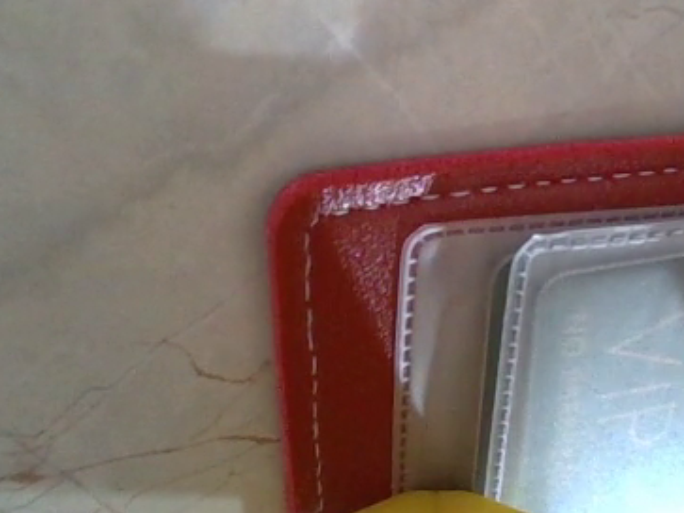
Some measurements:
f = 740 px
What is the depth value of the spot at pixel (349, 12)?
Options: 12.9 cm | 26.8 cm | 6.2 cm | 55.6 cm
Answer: 6.2 cm
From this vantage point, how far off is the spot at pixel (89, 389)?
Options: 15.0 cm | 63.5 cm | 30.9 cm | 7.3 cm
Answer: 7.3 cm
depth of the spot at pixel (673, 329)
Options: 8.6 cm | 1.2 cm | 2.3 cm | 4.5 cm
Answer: 8.6 cm
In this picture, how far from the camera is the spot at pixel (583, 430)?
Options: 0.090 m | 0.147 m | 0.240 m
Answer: 0.090 m
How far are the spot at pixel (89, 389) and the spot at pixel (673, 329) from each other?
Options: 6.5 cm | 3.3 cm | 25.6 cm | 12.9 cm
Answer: 6.5 cm
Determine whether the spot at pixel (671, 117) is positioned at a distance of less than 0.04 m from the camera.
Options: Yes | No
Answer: No
